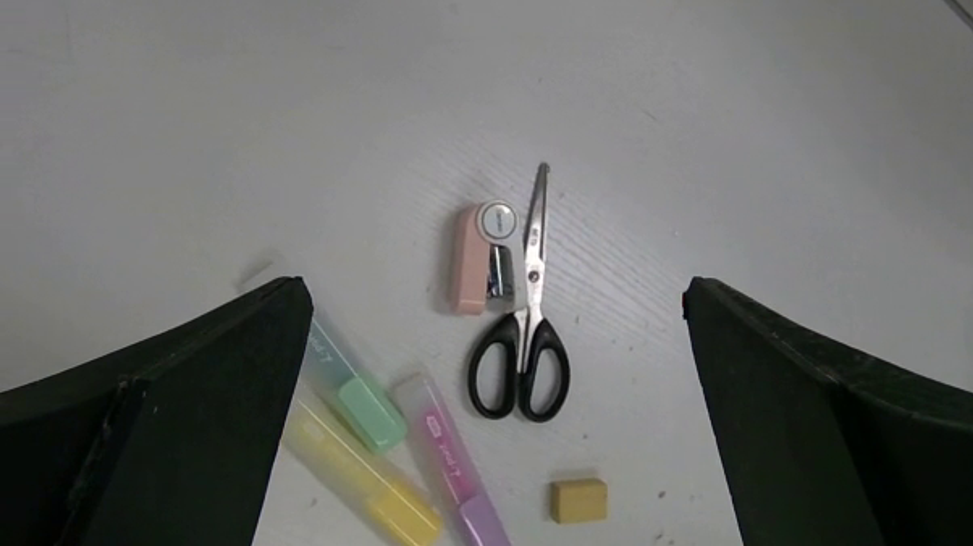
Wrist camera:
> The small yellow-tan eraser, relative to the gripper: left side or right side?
Right.
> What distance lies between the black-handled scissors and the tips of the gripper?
~0.238 m.
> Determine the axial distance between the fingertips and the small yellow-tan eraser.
~0.027 m.
